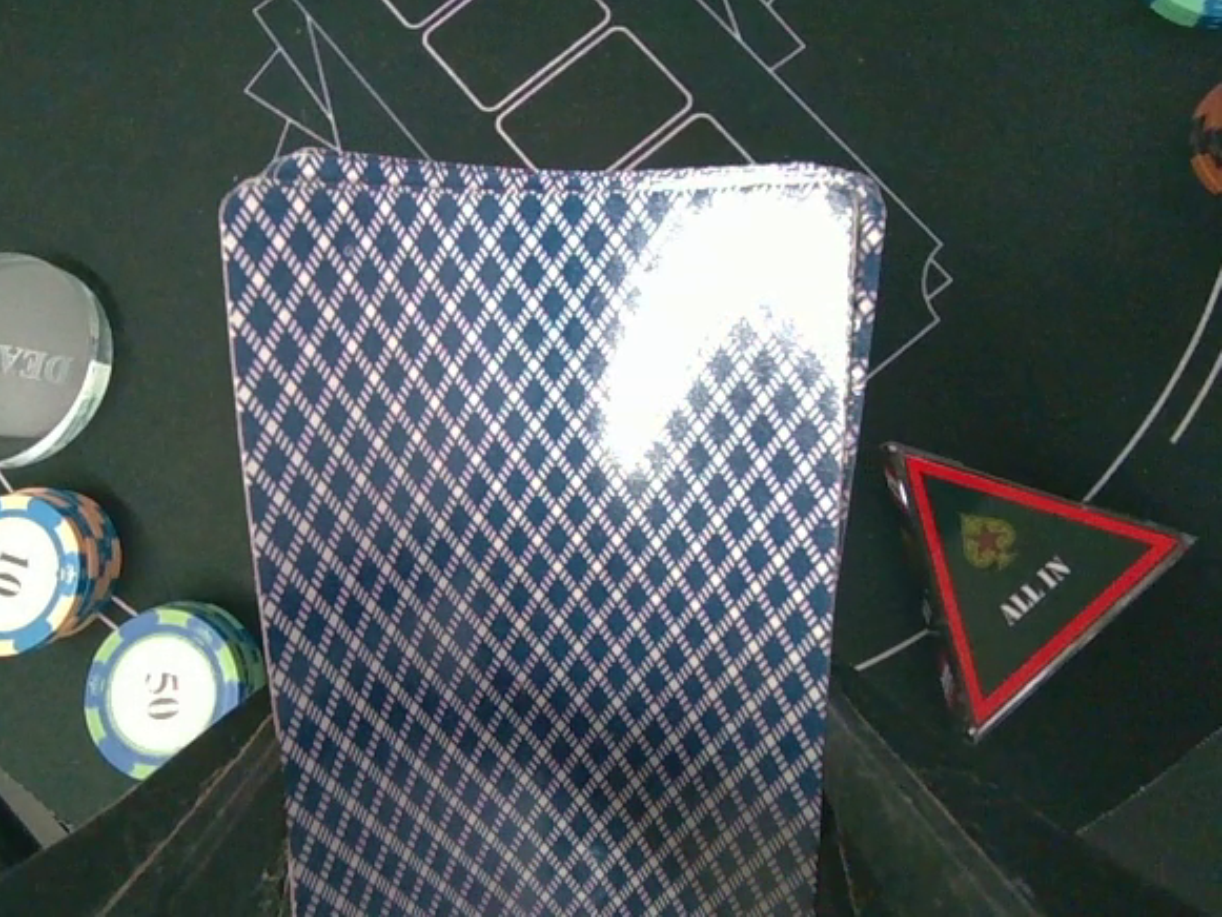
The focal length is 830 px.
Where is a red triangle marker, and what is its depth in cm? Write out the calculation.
Position in the image: (1033, 568)
Edge pixels: (912, 449), (1086, 643)
Span in the image = √((1086 - 912)² + (643 - 449)²) = 261 px
True span ≈ 5.5 cm
Depth = focal length · true span / span in the image = 830 · 5.5 / 261 = 17.5 cm
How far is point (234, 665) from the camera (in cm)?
19.5
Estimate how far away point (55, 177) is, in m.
0.24
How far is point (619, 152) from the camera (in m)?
0.22
